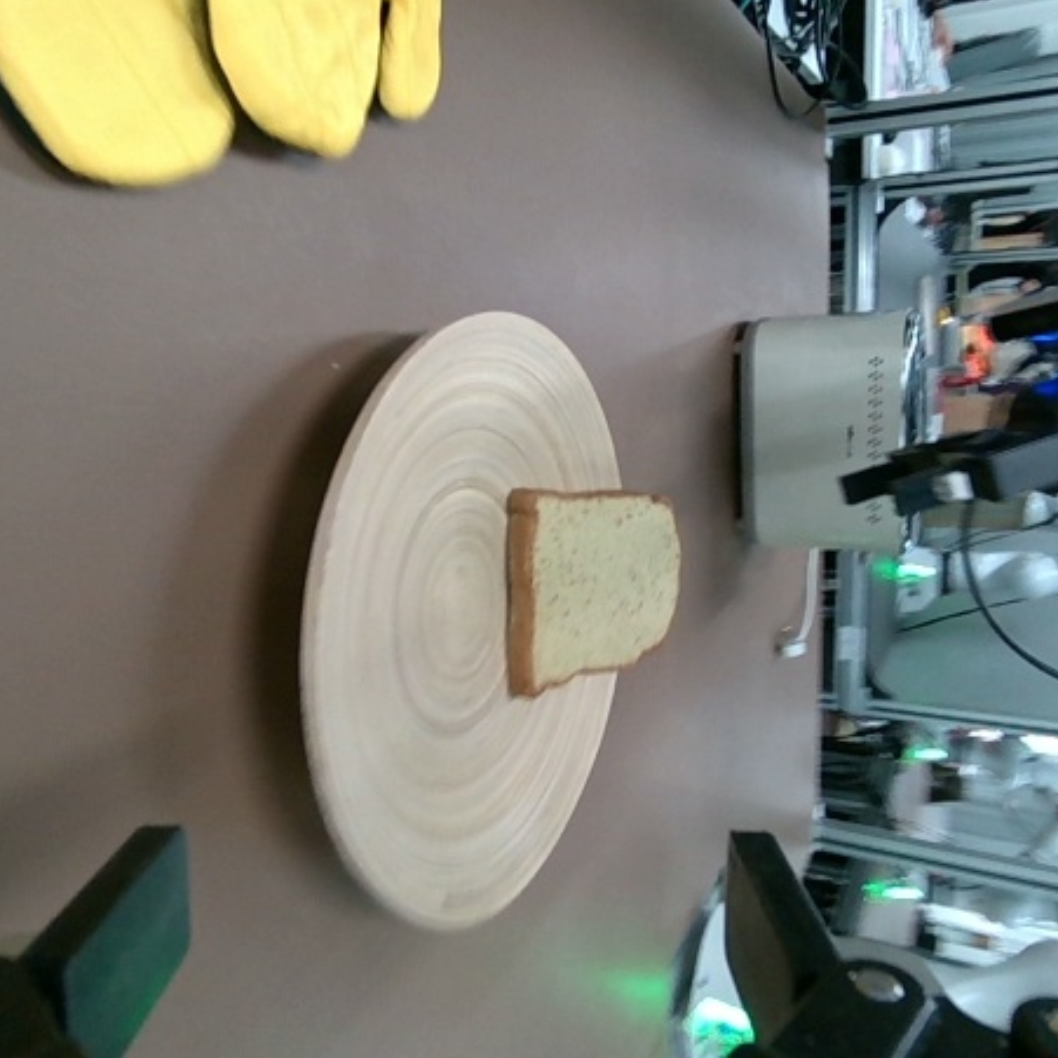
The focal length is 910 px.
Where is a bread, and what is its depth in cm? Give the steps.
Location: (592, 554)
Opposite edges: (593, 493), (593, 669)
Apparent size = 669 - 493 = 176 px
Physical size: about 10.3 cm
Depth = focal length * physical size / apparent size = 910 * 10.3 / 176 = 53.3 cm
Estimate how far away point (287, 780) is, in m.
0.37
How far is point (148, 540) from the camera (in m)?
0.31
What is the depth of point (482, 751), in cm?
47.4
